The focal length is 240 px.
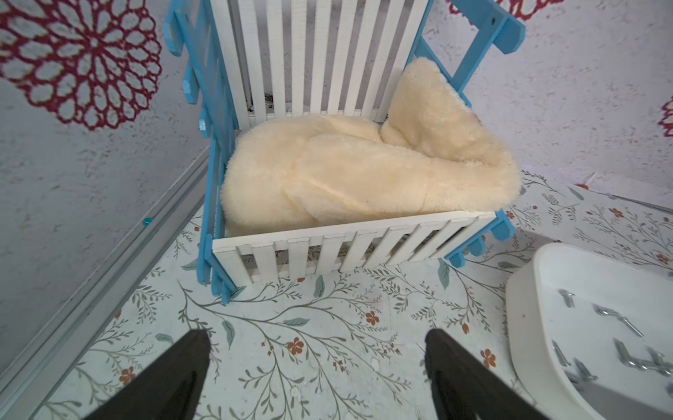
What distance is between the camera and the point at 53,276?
0.912ft

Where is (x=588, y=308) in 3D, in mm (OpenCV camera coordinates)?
(315, 109, 277)

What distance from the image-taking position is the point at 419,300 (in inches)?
10.78

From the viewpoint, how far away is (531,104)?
14.97 inches

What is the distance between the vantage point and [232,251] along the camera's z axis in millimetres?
198

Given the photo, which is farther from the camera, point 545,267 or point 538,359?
point 545,267

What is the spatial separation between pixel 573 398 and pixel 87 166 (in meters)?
0.487

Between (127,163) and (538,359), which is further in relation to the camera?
(127,163)

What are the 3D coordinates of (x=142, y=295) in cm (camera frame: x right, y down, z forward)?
(-19.2, 8.8, 25.6)

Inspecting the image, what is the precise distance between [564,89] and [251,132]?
0.461m

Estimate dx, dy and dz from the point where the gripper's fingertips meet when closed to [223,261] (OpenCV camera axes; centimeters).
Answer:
(-8.5, -0.7, 11.4)

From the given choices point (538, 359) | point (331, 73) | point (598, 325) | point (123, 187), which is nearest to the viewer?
point (538, 359)

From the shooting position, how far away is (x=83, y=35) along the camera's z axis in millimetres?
246

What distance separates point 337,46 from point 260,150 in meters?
0.192

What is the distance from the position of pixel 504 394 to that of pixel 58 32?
0.402 meters

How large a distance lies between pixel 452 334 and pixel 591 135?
0.509 m

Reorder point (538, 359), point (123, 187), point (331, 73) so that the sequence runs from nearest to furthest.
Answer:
point (538, 359)
point (123, 187)
point (331, 73)

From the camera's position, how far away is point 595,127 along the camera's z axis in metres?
0.371

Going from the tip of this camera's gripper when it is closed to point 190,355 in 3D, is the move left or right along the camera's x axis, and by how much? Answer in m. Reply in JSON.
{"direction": "left", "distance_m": 0.043}

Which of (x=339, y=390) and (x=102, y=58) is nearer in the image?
(x=339, y=390)

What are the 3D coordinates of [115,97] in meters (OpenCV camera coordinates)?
(-0.254, -0.130, 0.292)

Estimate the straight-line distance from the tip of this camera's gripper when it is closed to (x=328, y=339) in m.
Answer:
0.170

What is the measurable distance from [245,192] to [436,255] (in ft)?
0.776

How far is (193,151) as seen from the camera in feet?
1.443

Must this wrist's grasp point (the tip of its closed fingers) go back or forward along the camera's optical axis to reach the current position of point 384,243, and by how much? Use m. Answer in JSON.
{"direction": "forward", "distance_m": 0.138}

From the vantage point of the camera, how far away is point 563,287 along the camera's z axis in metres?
0.282

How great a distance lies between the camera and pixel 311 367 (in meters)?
0.232
